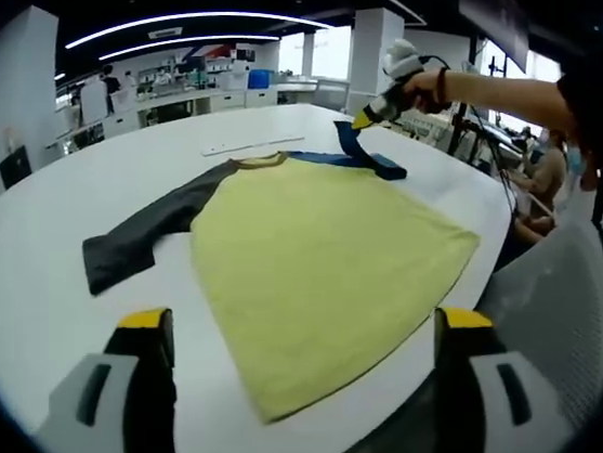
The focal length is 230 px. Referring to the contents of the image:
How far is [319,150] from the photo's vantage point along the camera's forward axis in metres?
0.561

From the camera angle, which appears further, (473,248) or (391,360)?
(473,248)

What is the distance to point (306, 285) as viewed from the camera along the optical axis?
0.229 metres

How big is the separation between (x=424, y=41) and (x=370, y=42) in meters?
1.518

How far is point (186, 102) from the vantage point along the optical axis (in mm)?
2686

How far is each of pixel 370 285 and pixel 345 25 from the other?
657.1cm

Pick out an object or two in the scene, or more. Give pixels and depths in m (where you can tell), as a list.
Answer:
- white table (20,286)
- grey chair (562,286)
- thin white strip (253,145): 0.566 m

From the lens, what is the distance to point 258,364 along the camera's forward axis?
0.159 metres

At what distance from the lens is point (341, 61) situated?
4.640m

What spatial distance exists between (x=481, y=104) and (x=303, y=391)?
0.438 meters

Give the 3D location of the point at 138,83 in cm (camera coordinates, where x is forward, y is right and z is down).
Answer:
(396.6, -435.4, -370.2)

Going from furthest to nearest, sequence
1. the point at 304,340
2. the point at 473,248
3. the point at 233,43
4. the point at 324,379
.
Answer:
1. the point at 233,43
2. the point at 473,248
3. the point at 304,340
4. the point at 324,379

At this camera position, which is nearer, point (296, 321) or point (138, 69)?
point (296, 321)

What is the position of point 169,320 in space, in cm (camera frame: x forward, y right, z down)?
(9.7, -6.8, 4.9)

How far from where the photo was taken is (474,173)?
21.92 inches

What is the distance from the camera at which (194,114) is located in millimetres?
2627

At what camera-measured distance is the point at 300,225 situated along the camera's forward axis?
0.308m

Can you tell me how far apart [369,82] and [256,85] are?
8.329 ft
